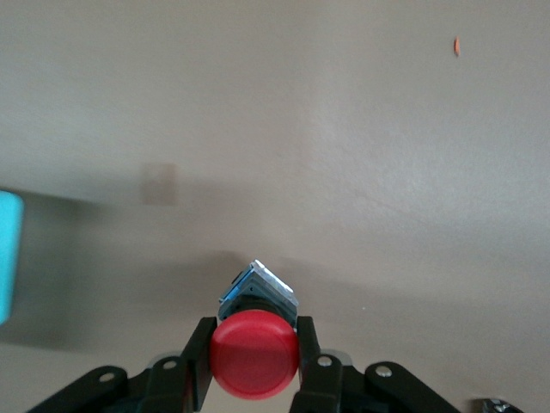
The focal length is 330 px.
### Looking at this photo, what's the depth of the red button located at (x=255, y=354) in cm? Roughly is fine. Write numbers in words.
thirteen centimetres

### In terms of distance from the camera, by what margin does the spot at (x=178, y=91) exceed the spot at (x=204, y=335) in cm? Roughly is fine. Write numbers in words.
nine centimetres

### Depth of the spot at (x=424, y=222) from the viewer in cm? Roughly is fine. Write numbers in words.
twenty-four centimetres

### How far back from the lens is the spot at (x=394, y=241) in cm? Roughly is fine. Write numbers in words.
twenty-four centimetres

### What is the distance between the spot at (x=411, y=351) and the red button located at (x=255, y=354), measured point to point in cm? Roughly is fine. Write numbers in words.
seventeen centimetres

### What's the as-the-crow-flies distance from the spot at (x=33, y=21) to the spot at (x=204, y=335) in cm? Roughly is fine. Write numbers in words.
twenty-three centimetres

